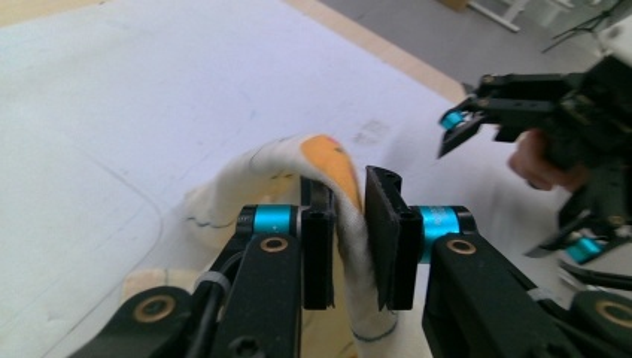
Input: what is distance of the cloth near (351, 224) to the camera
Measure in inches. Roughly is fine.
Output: 4 in
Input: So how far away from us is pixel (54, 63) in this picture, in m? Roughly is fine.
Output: 0.26 m
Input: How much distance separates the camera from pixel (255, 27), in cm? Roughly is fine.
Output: 38 cm
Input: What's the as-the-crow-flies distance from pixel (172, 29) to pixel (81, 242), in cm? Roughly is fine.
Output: 24 cm
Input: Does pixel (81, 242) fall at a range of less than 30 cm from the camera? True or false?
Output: True
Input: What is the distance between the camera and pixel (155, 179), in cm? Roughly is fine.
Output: 22 cm
